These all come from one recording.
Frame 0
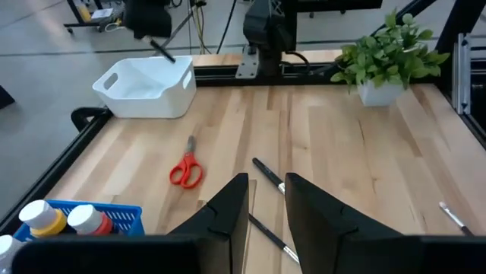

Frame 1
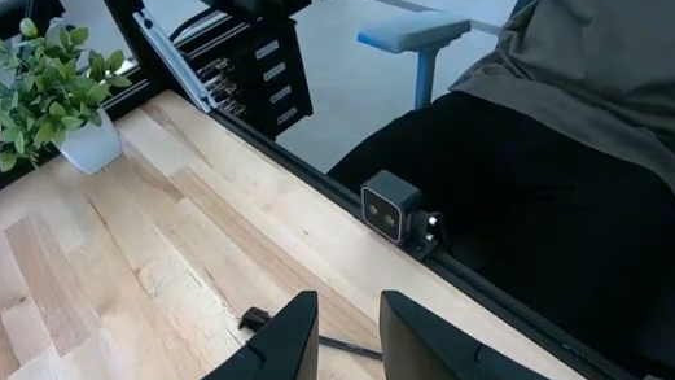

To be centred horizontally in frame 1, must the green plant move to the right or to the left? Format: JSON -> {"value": "right"}
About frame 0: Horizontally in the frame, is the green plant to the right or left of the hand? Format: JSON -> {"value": "right"}
